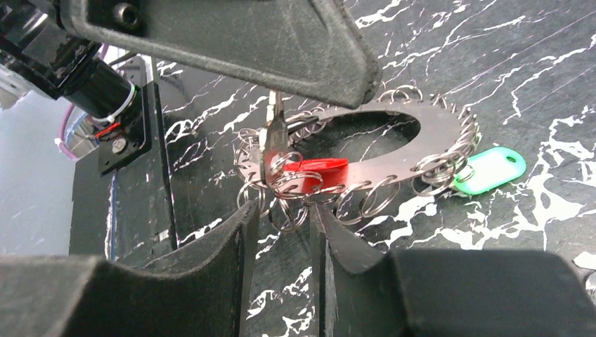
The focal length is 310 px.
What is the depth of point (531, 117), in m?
0.19
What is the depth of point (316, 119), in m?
0.26
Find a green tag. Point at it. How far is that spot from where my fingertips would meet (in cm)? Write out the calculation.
Where the fingertips would meet: at (282, 207), depth ≈ 14.9 cm
Green tag: at (495, 166), depth ≈ 18.2 cm
Forward = object depth − fingertip depth = 18.2 − 14.9 = 3.3 cm
Right of the fingertips ≈ 12.6 cm
Down from the fingertips ≈ -2.1 cm
Total distance = √(forward² + right² + down²) = √(3.3² + 12.6² + (-2.1)²) = 13.2 cm
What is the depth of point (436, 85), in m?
0.23
